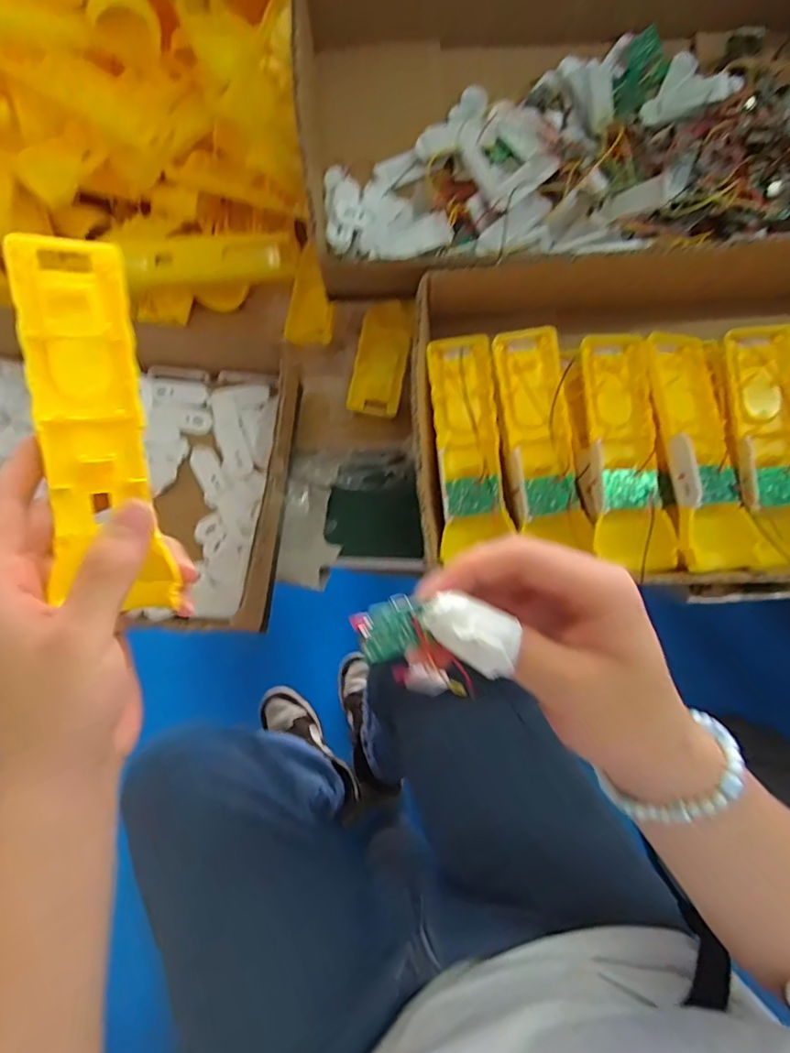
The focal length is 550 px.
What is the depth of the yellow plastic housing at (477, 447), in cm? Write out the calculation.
Opposite edges: (464, 337), (478, 544)
True span ~ 14.2 cm
Span in the image = sqrt((478 - 464)**2 + (544 - 337)**2) = 207 px
Depth = focal length * true span / span in the image = 550 * 14.2 / 207 = 37.7 cm
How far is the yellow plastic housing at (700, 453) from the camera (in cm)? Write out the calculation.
Opposite edges: (657, 333), (730, 572)
True span ~ 16.8 cm
Span in the image = sqrt((730 - 657)**2 + (572 - 333)**2) = 250 px
Depth = focal length * true span / span in the image = 550 * 16.8 / 250 = 37.0 cm
